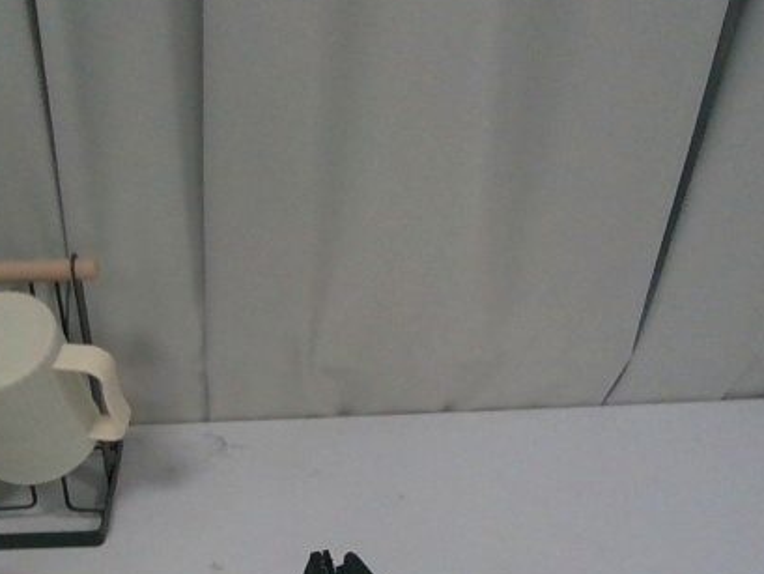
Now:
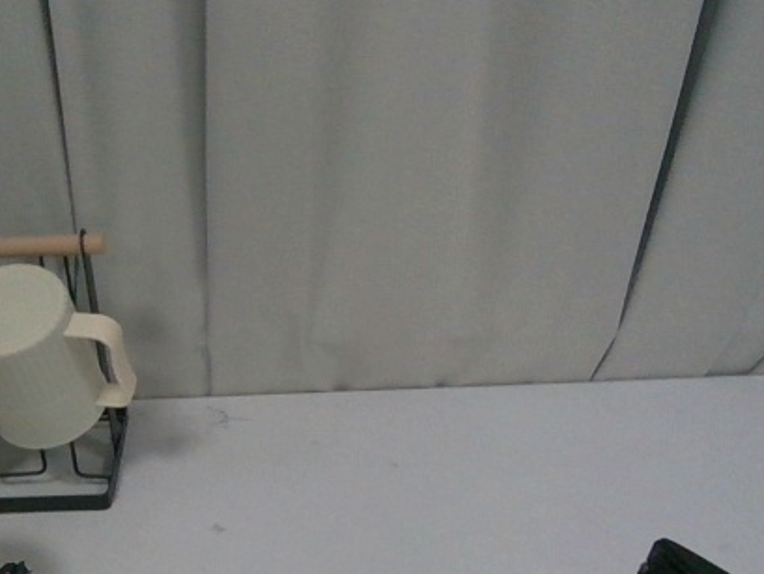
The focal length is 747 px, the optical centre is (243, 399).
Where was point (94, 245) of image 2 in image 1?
[86, 271]
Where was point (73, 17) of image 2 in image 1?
[63, 31]
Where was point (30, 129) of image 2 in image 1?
[19, 148]
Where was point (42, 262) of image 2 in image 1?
[31, 288]
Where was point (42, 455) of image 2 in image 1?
[31, 489]
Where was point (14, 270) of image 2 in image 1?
[1, 298]
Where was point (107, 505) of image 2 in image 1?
[100, 541]
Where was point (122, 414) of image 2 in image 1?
[116, 444]
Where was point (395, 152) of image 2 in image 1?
[401, 171]
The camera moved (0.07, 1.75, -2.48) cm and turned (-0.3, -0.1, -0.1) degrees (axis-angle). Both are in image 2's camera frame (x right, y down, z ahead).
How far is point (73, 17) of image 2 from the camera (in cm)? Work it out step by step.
In image 1: (63, 31)
Lens distortion: small
Without the rotation = (63, 31) rotated by (0.3, 0.1, 0.1) degrees = (65, 26)
Parallax in y = 26 - 17 = 9 px, too small to triangulate
Estimated depth ≈ 45.0 cm
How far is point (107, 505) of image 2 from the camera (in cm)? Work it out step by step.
In image 1: (100, 541)
Lens distortion: small
Without the rotation = (100, 541) rotated by (0.3, 0.1, 0.1) degrees = (101, 537)
Parallax in y = 537 - 505 = 32 px
Pixels from centre = 537 - 399 = 138 px
Depth = (focal length × move down - pixels from centre × move ahead) / parallax = (747 × 1.75 - 138 × (-2.48)) / 32 = (1307.25 - (-342.24)) / 32 = 1649.49 / 32 = 51.5 cm
